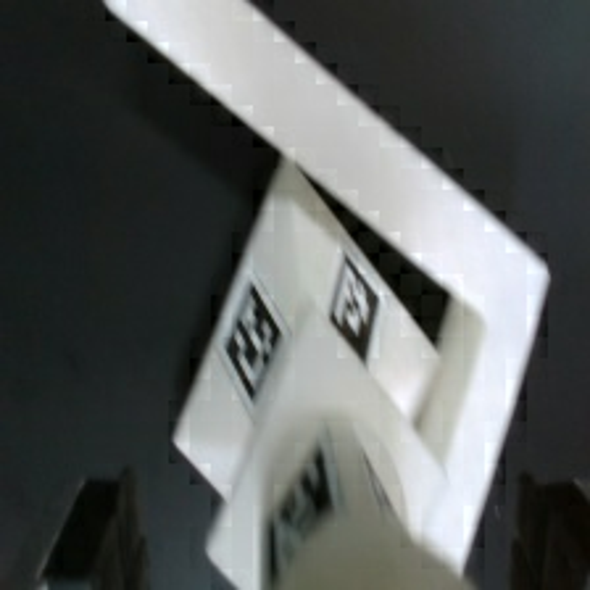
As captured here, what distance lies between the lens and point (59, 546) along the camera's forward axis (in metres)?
0.069

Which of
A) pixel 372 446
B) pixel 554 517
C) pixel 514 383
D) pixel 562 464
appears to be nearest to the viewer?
pixel 554 517

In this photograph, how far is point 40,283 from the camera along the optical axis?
0.175m

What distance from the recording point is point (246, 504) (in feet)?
0.416

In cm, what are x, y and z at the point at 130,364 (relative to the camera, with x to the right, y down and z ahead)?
(-7.4, 1.8, 18.2)

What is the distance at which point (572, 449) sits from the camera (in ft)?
0.671

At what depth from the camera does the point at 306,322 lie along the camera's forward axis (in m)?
0.121

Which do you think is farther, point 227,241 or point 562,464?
point 562,464

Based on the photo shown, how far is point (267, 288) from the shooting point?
6.53 inches

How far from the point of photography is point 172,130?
0.171 m

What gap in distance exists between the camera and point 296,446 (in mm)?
123

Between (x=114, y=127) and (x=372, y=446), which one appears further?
(x=114, y=127)

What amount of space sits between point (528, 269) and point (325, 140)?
3.33 inches

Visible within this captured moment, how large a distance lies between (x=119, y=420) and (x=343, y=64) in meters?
0.130

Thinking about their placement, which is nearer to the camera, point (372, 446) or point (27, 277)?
point (372, 446)

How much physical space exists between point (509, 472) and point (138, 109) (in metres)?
0.194

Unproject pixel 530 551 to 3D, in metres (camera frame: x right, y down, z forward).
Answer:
(0.045, 0.029, 0.081)

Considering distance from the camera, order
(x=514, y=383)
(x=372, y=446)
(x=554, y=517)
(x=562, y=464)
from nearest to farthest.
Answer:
(x=554, y=517) → (x=372, y=446) → (x=514, y=383) → (x=562, y=464)

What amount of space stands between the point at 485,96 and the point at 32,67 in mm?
186

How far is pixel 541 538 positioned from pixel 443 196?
3.52 inches

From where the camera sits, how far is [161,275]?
179 mm

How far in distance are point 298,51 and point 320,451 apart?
0.252ft

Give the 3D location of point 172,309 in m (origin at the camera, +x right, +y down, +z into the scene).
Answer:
(-0.055, 0.005, 0.181)
